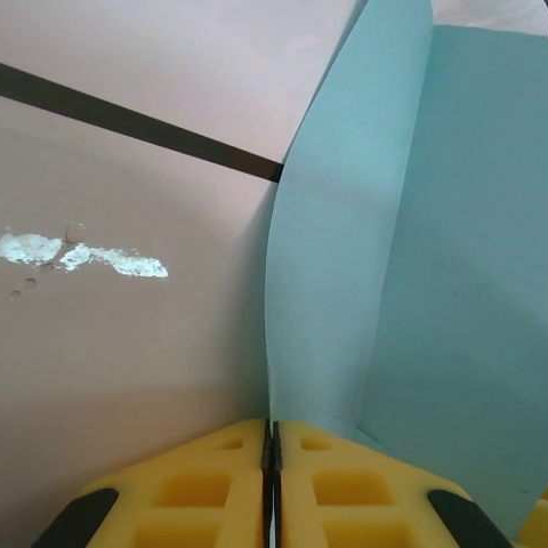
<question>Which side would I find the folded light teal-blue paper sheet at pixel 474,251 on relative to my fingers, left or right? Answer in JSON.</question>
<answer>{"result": "right"}</answer>
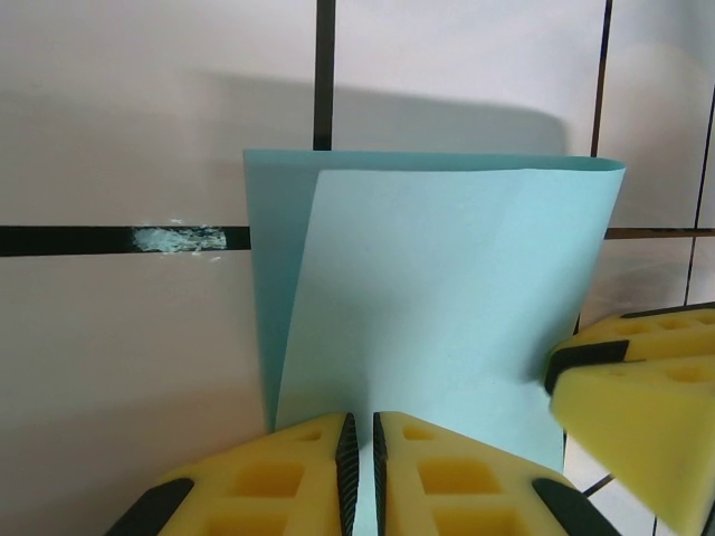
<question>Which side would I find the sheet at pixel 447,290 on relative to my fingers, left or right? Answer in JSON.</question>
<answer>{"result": "right"}</answer>
